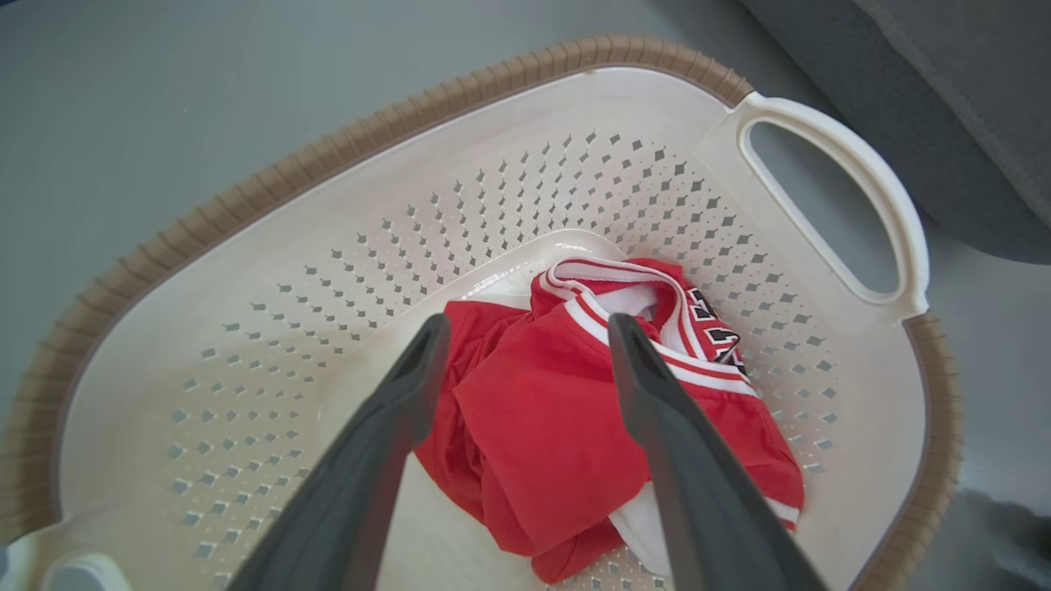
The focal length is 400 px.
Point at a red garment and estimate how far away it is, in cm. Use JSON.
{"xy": [530, 456], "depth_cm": 18.3}
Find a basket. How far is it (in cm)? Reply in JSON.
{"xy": [217, 354], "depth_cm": 16.6}
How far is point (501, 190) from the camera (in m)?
0.224
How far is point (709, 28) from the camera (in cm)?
36.9
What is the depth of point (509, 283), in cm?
28.8
